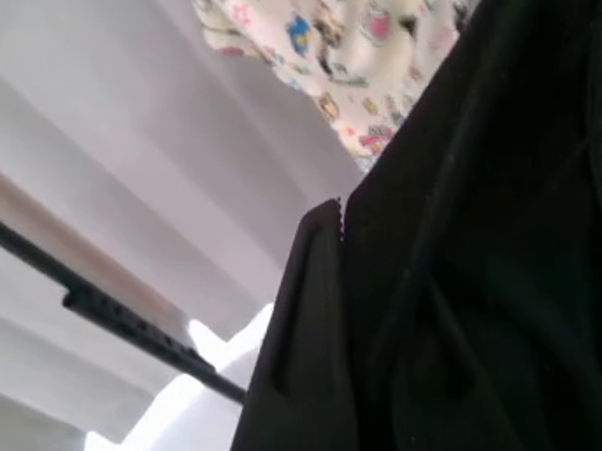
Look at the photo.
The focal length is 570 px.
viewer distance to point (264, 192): 49.2 inches
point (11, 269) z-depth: 41.1 inches
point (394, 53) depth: 22.7 inches
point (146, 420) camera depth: 55.1 inches
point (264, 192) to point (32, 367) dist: 24.4 inches
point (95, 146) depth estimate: 40.0 inches
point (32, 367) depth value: 47.3 inches
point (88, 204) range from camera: 42.3 inches
